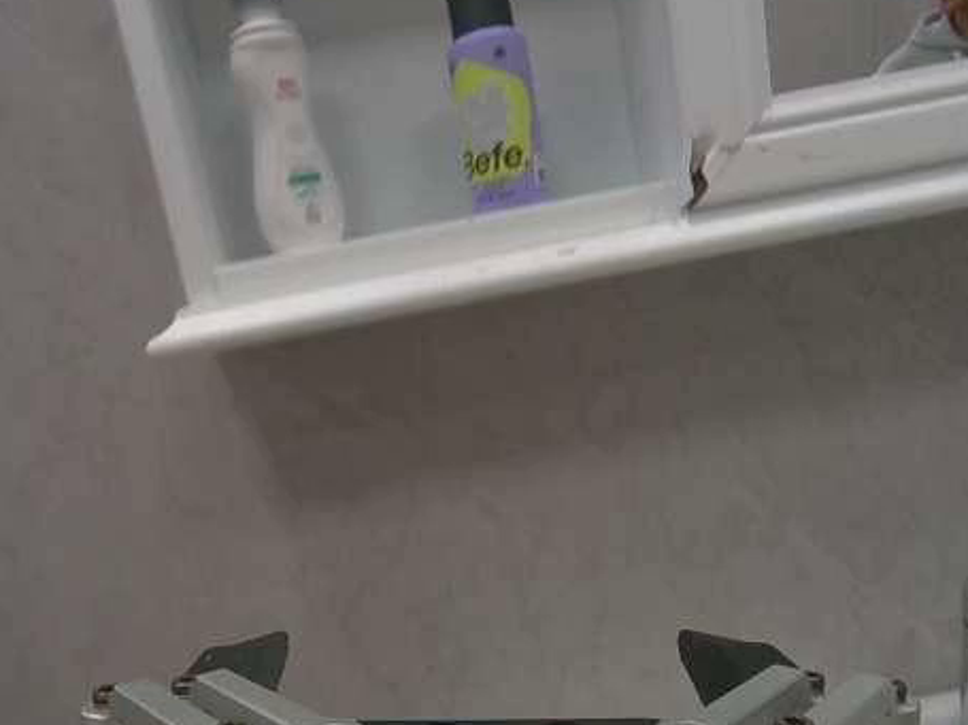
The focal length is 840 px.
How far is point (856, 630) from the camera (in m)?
0.620
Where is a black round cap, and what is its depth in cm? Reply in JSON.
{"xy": [477, 3], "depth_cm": 44.1}
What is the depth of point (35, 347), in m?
0.555
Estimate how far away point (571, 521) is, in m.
0.592
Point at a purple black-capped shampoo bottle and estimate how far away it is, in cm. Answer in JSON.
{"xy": [488, 60], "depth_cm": 44.1}
